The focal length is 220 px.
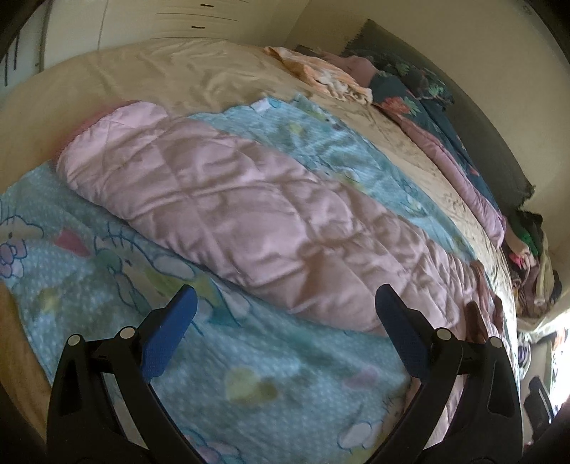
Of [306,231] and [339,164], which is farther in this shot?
[339,164]

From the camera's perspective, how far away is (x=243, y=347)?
0.392ft

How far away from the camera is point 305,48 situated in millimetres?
1473

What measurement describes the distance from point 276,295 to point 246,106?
0.976 ft

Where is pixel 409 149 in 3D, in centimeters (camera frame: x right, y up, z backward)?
(51.1, 31.7, -75.1)

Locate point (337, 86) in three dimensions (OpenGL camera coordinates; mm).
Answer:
(205, 542, -700)

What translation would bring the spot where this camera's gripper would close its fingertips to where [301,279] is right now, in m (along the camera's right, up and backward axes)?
(0.011, 0.000, -0.014)

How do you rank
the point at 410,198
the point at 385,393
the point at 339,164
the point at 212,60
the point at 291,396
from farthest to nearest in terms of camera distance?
the point at 212,60
the point at 410,198
the point at 339,164
the point at 385,393
the point at 291,396

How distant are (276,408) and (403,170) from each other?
590mm

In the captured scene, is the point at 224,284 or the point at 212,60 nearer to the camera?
the point at 224,284

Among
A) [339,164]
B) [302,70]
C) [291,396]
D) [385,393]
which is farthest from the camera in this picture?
[302,70]

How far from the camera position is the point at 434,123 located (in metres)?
0.897

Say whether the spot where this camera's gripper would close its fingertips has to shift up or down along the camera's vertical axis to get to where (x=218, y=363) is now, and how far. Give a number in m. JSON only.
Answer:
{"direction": "down", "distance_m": 0.045}

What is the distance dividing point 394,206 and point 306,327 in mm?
272

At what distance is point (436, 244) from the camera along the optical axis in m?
0.267

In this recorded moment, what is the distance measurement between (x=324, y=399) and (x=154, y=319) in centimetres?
12.6

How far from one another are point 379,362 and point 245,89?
47.1cm

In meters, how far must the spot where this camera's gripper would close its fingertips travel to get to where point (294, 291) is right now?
0.014

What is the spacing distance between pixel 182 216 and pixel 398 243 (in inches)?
8.43

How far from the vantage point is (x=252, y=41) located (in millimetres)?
1536

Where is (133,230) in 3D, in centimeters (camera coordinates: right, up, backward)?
(-10.5, -0.2, -12.6)

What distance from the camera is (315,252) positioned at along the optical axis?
16.0 centimetres

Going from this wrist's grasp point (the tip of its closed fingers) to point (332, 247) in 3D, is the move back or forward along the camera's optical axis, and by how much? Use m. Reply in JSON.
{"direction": "forward", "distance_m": 0.040}

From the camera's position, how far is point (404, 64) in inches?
36.01

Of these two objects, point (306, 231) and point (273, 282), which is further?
point (306, 231)

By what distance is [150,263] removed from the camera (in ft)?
0.401

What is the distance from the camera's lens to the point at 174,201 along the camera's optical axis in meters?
0.127
